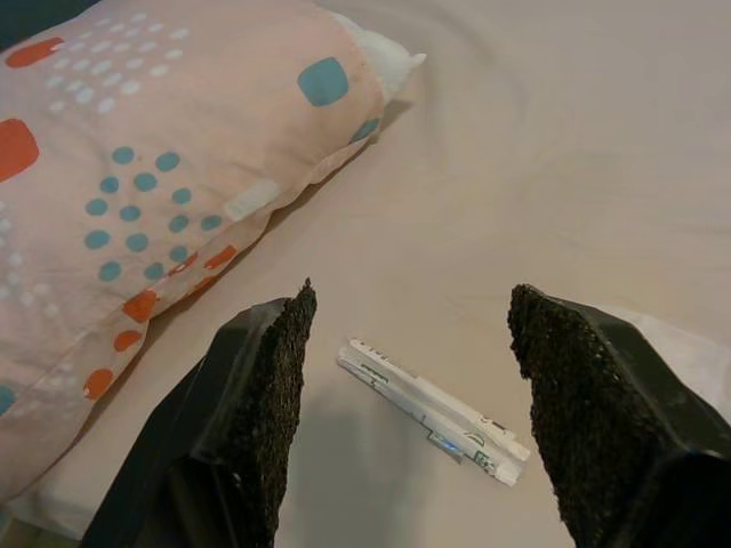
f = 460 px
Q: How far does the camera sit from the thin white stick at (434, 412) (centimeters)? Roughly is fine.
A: About 31 cm
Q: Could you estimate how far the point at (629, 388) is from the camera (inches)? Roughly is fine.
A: About 3 in
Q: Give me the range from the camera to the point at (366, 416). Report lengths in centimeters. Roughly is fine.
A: About 33 cm
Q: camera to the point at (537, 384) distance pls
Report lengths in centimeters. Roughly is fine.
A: About 10 cm
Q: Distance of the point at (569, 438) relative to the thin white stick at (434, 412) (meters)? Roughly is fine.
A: About 0.24 m
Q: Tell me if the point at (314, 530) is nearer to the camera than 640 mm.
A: Yes
